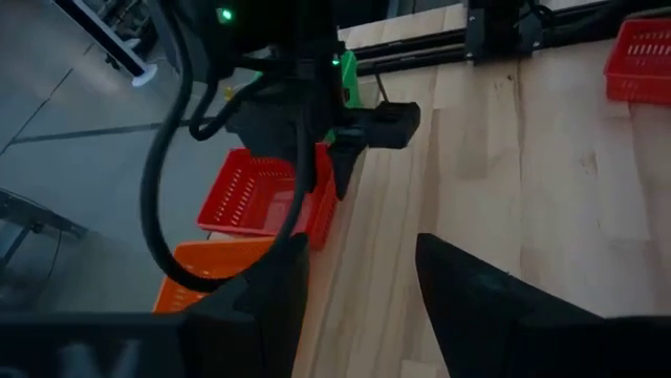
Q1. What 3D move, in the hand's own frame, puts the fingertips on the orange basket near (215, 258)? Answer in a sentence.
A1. In the end effector's own frame, reaching the orange basket near (215, 258) takes a move of 15.1 cm to the left, 14.8 cm down and 24.1 cm forward.

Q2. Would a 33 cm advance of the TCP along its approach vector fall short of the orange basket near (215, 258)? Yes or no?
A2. No.

